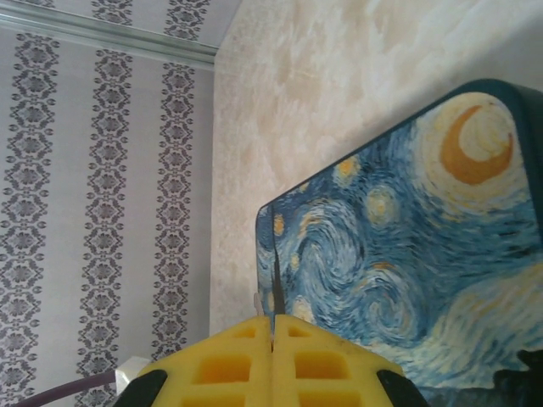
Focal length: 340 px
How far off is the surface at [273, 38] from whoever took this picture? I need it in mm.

Depth: 412 millimetres.

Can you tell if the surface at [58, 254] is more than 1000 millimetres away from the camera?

No

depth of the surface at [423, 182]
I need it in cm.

9.8 centimetres, roughly.

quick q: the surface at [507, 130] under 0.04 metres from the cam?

No

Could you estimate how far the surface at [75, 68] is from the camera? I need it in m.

Somewhere near 0.669 metres.

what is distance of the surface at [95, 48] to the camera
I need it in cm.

Estimated at 68.7 centimetres.

